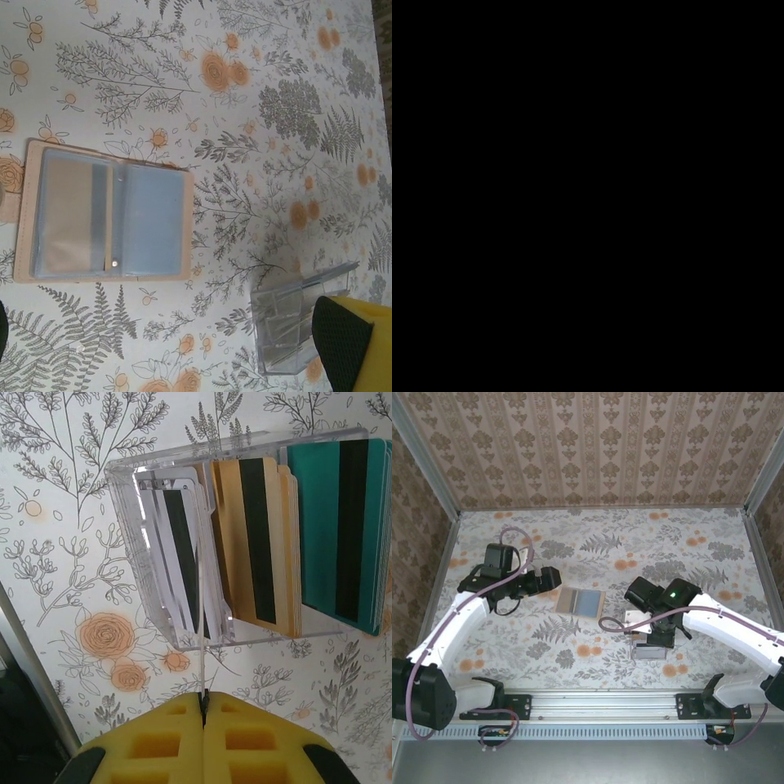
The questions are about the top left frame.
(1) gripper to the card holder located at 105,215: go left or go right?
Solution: left
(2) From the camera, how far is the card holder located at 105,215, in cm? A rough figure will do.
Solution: ~26 cm
